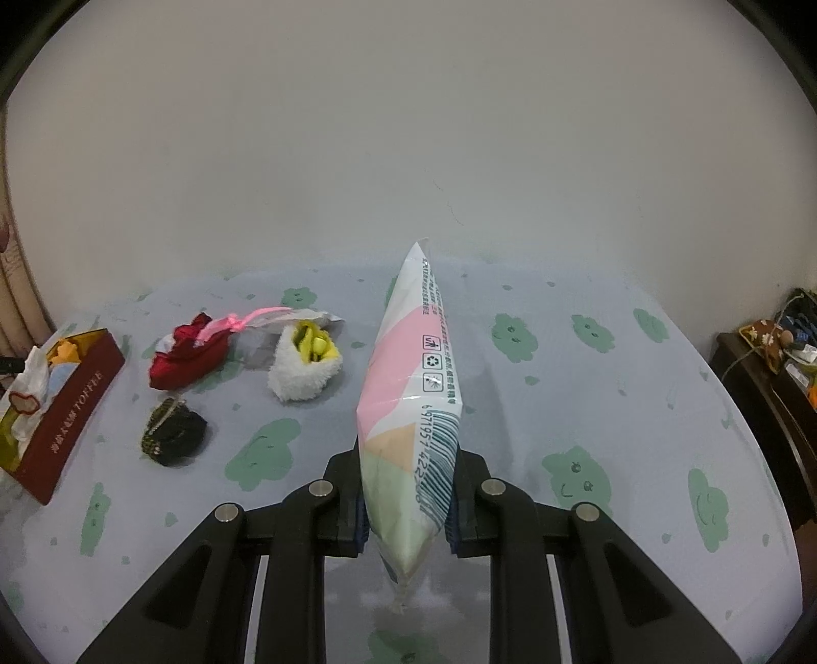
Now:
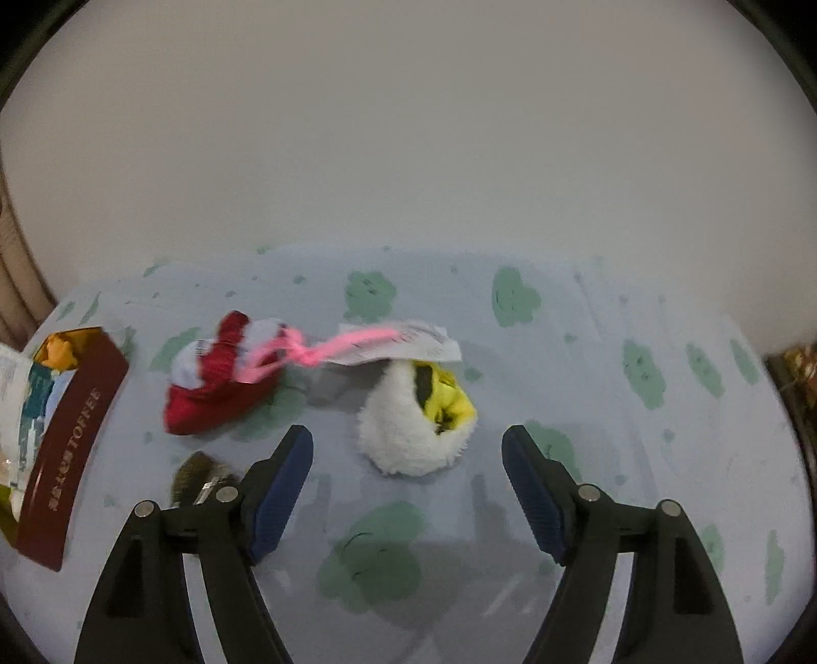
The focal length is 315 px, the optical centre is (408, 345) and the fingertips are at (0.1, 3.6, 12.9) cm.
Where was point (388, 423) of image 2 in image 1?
[277, 360]
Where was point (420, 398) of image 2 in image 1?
[296, 342]
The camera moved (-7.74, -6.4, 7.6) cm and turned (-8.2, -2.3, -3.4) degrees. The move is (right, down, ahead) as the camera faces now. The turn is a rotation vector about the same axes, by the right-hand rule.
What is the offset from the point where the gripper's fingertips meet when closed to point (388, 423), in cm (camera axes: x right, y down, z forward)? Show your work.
Same point in image 1: (277, 360)
Lens distortion: small
Corrected for the turn = (277, 360) rotated by (8.2, 2.3, 3.4) degrees = (292, 308)
Shift in y = 308 − 423 = -115 px
Pixels from centre = 308 − 345 = -37 px
Depth = (focal length × move down − pixels from centre × move ahead) ÷ shift = (315 × (-6.4) − (-37) × 7.6) ÷ (-115) = (-2016 − (-281.2)) ÷ (-115) = -1734.8 ÷ (-115) = 15.1 cm
Right of the camera = (x − centre x) × depth ÷ focal length = (388 − 408) × 15.1 ÷ 315 = -1.0 cm
Down from the camera = (y − centre y) × depth ÷ focal length = (423 − 345) × 15.1 ÷ 315 = 3.7 cm
Offset = (right, down, depth) − fingertips = (-1.0, 3.7, 15.1) − (0.1, 3.6, 12.9) = (-1.1, 0.1, 2.2) cm
Would the fingertips close on that exact spot? no
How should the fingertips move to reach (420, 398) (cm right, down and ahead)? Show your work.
Same point in image 1: (296, 342)
Lens distortion: small
Corrected for the turn = (296, 342) rotated by (8.2, 2.3, 3.4) degrees = (310, 291)
Shift in x = 310 − 420 = -110 px
Pixels from centre = 310 − 408 = -98 px
Depth = (focal length × move right − pixels from centre × move ahead) ÷ shift = (315 × (-7.74) − (-98) × 7.6) ÷ (-110) = (-2438.1 − (-744.8)) ÷ (-110) = -1693.3 ÷ (-110) = 15.4 cm
Right of the camera = (x − centre x) × depth ÷ focal length = (420 − 408) × 15.4 ÷ 315 = 0.6 cm
Down from the camera = (y − centre y) × depth ÷ focal length = (398 − 345) × 15.4 ÷ 315 = 2.6 cm
Offset = (right, down, depth) − fingertips = (0.6, 2.6, 15.4) − (0.1, 3.6, 12.9) = (0.5, -1.0, 2.5) cm
Would the fingertips close on that exact spot? no
